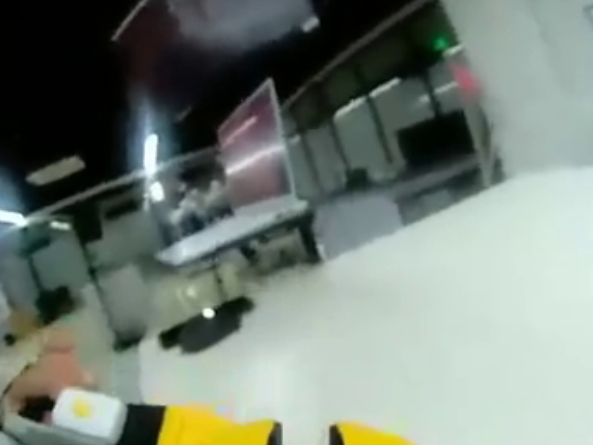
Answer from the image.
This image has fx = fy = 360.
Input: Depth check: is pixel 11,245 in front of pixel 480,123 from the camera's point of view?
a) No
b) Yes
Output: a)
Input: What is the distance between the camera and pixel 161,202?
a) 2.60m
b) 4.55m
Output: b)
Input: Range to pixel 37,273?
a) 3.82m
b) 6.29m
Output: a)
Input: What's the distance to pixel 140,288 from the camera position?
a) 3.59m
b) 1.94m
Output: a)
